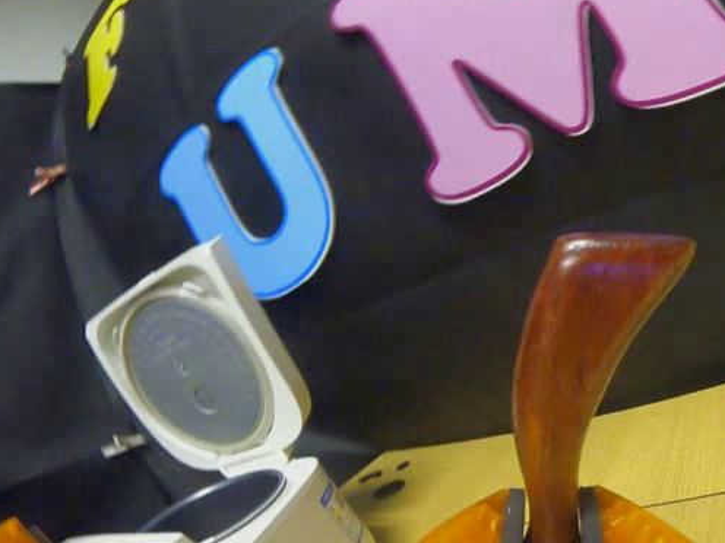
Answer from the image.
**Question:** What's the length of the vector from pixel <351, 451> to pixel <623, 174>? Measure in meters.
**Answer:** 0.597

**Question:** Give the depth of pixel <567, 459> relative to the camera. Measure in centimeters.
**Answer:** 9.5

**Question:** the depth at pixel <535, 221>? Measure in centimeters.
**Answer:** 42.3

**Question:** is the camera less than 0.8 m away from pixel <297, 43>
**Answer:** Yes

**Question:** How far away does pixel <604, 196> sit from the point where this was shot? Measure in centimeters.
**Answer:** 37.7

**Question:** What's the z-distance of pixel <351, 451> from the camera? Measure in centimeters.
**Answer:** 69.4

